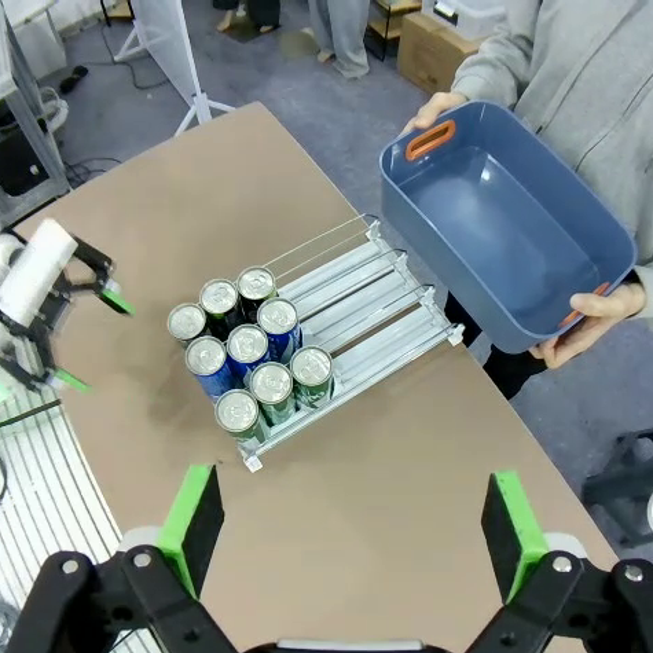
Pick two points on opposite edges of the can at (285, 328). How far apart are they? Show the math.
Actual size ~ 4.1 cm
Edges: (268, 335), (299, 323)
Size in pixels = sqrt((299 - 268)**2 + (335 - 323)**2) = 33 px
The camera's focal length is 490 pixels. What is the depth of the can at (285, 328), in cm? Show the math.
Depth = focal length * actual size / size in pixels = 490 * 4.1 / 33 = 60.9 cm
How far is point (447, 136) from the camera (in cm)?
58.6
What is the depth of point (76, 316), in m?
0.757
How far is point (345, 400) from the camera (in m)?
0.720
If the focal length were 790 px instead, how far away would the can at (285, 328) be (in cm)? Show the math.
Depth = focal length * actual size / size in pixels = 790 * 4.1 / 33 = 98.2 cm
